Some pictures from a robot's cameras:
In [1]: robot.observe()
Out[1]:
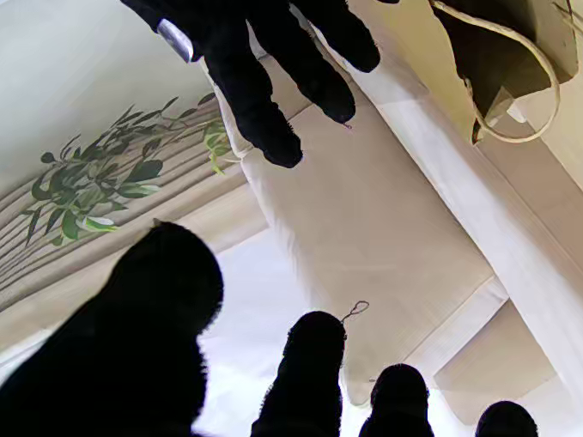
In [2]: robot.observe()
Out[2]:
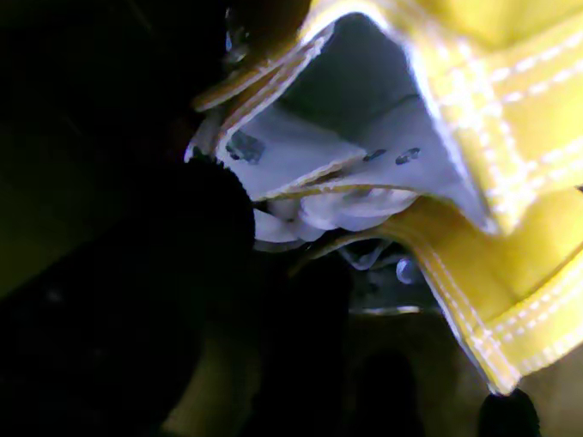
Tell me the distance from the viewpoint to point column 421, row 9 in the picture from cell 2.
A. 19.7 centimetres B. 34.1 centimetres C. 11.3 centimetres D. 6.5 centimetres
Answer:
D
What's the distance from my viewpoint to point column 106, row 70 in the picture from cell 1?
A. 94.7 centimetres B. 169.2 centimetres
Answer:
A
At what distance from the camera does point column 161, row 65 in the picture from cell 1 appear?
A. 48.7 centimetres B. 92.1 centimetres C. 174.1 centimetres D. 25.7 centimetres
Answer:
B
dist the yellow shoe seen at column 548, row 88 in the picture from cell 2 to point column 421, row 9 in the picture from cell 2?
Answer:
2.1 centimetres
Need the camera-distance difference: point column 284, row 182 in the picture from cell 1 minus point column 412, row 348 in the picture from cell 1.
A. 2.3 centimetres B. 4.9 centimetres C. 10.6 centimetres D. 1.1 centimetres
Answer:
C
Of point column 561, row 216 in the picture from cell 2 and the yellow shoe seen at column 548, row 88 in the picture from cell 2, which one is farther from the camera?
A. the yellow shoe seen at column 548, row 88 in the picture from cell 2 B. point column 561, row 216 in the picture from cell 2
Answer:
B
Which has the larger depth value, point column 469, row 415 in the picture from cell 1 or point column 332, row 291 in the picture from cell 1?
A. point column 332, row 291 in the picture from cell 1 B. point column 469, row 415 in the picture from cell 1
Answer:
A
